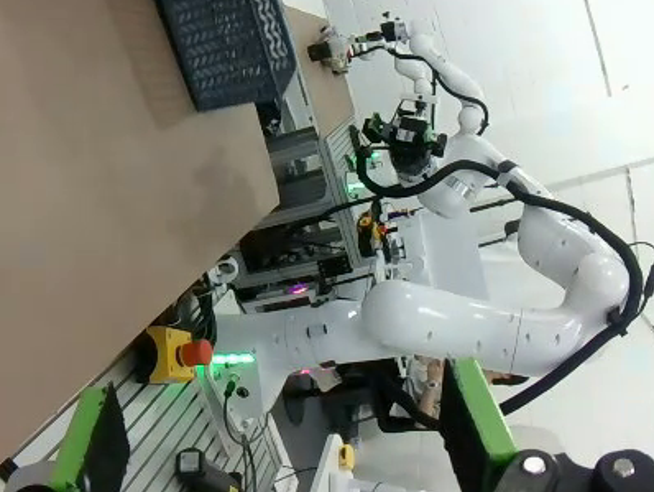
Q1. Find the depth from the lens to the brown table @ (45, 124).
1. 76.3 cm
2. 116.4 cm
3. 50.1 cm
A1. 3.

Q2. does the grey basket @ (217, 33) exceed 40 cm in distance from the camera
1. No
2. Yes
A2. 2.

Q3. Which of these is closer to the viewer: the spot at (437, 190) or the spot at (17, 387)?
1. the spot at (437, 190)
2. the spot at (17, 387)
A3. 2.

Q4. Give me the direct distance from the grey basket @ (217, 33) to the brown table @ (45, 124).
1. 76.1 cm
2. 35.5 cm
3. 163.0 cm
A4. 2.

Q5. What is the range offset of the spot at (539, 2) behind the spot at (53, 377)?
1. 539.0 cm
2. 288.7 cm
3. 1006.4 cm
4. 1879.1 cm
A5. 2.

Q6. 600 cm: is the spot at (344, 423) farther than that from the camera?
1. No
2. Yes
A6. 1.

